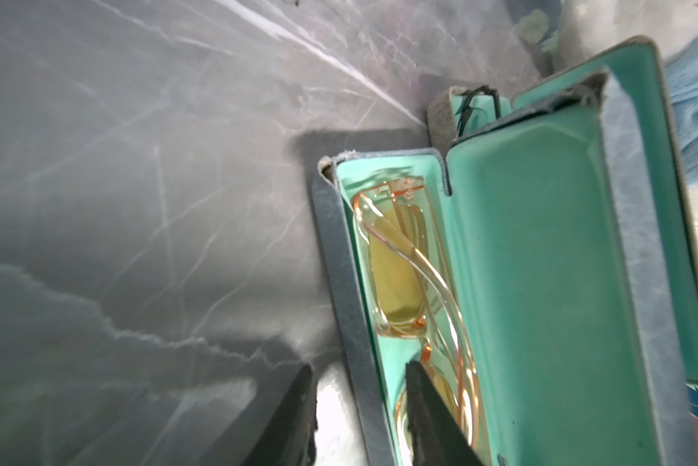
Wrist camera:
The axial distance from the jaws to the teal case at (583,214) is 0.4 in.
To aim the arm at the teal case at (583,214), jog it 2.4 in to the right and 2.0 in up.
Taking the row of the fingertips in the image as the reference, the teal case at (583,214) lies above it.
